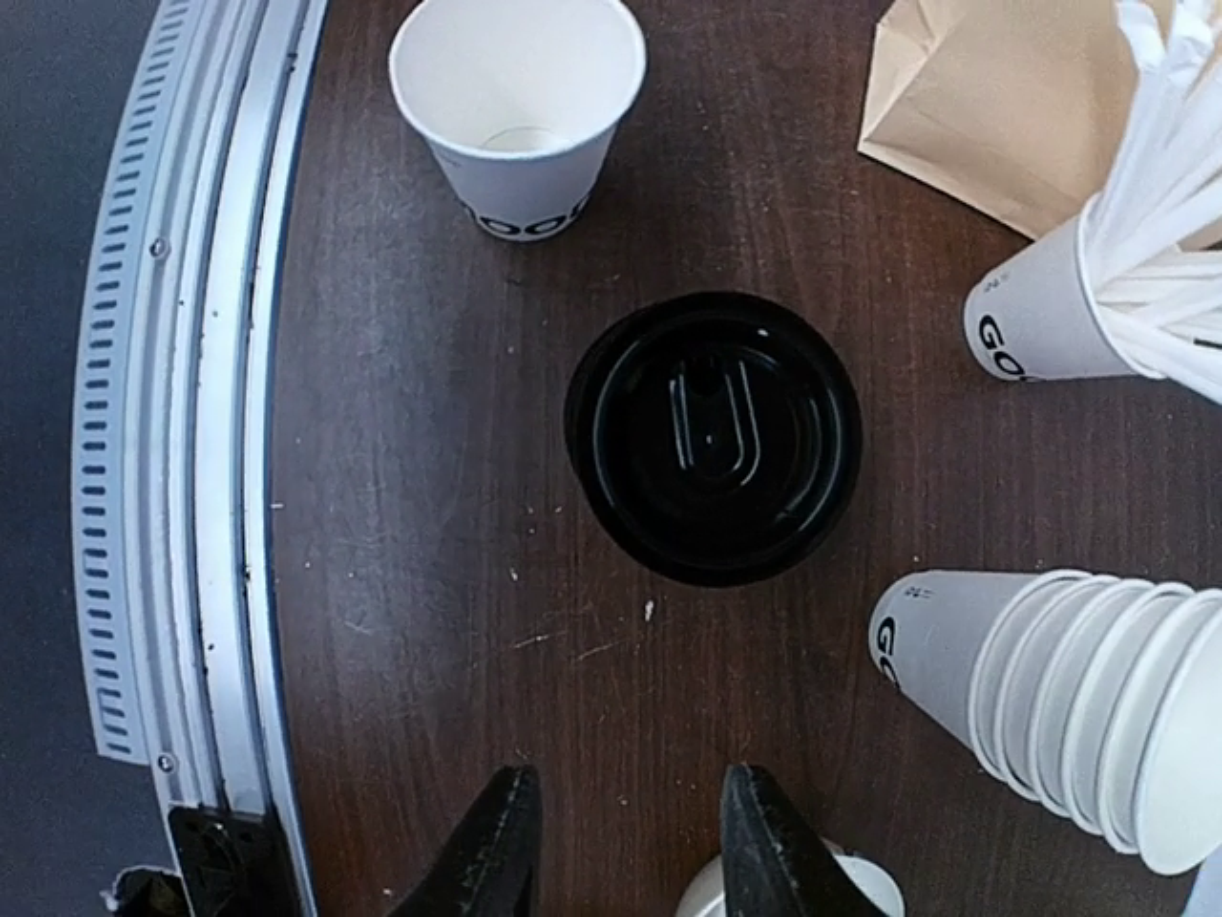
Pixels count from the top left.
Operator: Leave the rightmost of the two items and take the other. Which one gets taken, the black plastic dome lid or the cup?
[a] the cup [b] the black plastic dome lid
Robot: a
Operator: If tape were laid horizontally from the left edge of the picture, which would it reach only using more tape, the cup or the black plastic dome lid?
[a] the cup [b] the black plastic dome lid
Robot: b
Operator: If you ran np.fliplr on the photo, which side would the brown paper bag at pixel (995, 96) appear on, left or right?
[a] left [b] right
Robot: a
